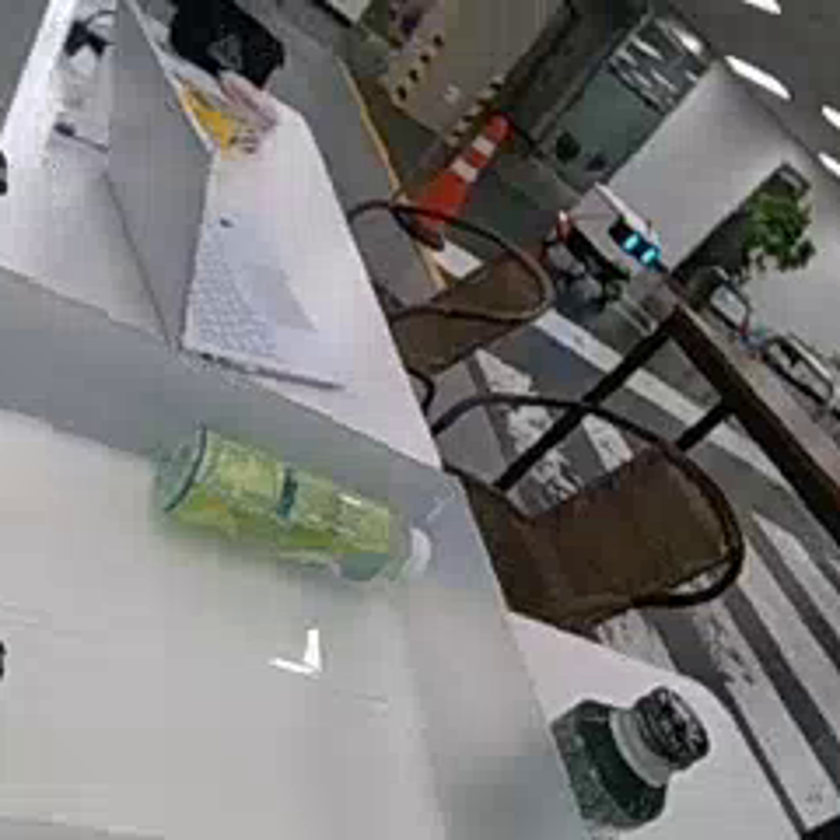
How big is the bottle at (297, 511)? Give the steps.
Physical size ≈ 18.3 cm
Edges: (161, 463), (428, 558)
Size in pixels = √((428 − 161)² + (558 − 463)²) = 283 px
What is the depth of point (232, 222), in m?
1.110
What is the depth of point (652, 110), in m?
8.632
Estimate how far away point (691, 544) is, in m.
1.418
